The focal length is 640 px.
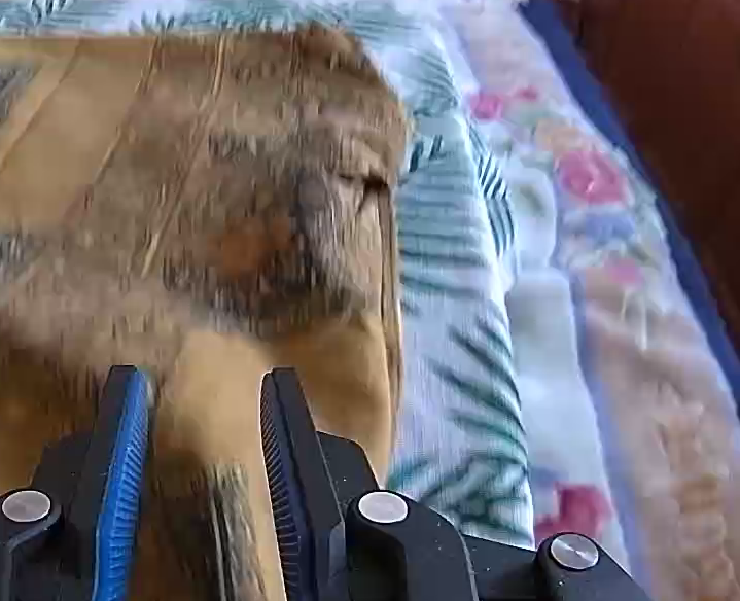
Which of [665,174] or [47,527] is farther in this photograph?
[665,174]

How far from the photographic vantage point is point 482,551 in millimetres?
81

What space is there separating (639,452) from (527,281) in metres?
0.221

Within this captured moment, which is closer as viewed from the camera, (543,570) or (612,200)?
(543,570)

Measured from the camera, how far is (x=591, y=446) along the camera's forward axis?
546mm

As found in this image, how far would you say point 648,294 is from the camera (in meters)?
0.695

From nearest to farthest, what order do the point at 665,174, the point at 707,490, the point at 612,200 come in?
1. the point at 707,490
2. the point at 612,200
3. the point at 665,174

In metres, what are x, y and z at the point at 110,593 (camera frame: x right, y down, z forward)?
(-0.029, 0.036, 0.067)

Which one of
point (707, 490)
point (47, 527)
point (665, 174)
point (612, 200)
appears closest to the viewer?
point (47, 527)

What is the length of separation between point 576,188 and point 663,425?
359 mm

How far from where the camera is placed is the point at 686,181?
1382 mm

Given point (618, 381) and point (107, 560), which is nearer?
point (107, 560)

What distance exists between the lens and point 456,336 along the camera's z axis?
0.885ft

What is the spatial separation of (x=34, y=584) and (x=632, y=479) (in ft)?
1.829

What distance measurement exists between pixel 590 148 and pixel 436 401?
76.1cm

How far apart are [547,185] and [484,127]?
0.458 ft

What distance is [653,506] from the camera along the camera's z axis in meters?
0.514

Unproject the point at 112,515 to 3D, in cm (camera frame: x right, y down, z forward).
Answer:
(-3.2, 2.9, 7.5)

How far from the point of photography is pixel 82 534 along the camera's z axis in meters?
0.069

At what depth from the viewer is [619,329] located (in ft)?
2.132

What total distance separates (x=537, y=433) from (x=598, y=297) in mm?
203

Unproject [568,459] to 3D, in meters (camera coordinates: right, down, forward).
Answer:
(0.179, 0.139, 0.535)

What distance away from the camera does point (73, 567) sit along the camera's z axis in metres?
0.067
